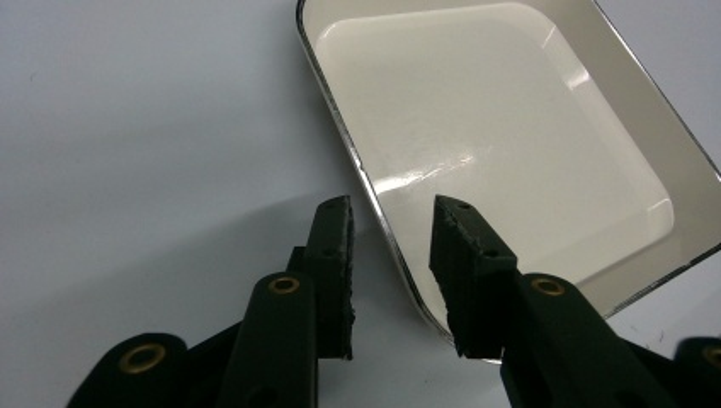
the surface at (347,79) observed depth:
6.0 in
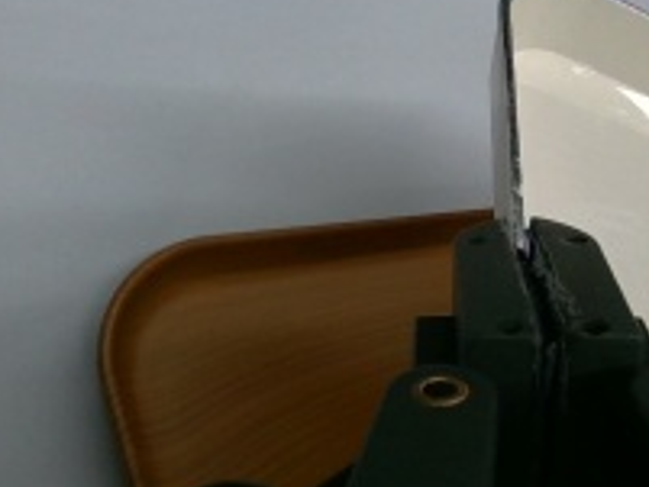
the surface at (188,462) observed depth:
6.9 in
